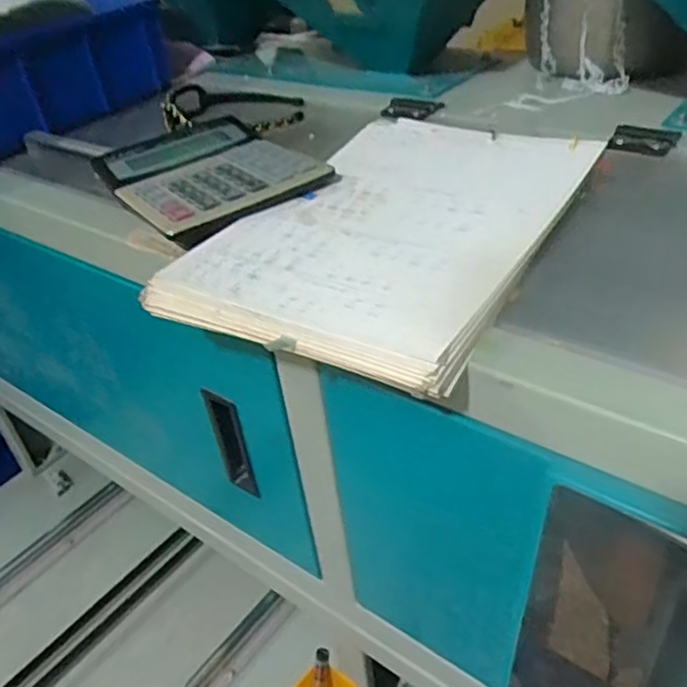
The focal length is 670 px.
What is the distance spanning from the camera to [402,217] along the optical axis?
47.1 cm

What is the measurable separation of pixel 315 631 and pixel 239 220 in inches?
23.78

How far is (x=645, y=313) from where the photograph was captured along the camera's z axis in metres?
0.397

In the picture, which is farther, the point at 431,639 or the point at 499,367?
the point at 431,639

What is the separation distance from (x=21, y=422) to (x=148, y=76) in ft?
1.957

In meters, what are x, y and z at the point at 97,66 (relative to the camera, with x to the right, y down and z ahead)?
(-0.274, -0.309, 0.750)

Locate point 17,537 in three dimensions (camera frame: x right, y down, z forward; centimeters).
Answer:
(-48.1, 28.6, 99.1)

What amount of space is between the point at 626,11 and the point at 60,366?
26.73 inches

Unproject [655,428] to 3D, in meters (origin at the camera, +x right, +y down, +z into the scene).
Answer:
(0.149, 0.040, 0.321)

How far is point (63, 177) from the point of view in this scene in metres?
0.733

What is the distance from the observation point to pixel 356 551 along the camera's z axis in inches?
21.98

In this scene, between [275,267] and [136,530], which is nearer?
[275,267]

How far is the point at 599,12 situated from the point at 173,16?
0.495 metres

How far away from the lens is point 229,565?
3.079ft

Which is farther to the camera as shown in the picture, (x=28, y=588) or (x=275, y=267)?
(x=28, y=588)

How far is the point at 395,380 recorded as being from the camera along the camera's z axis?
0.342 metres

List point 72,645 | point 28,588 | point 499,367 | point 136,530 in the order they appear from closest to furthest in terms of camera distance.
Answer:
point 499,367, point 72,645, point 28,588, point 136,530

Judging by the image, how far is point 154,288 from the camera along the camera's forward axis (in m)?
0.421

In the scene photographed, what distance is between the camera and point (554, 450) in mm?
349

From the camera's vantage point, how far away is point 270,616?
865mm

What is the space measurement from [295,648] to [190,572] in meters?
0.186

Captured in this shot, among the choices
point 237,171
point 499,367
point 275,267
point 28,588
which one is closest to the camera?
point 499,367

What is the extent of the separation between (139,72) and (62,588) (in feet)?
2.360
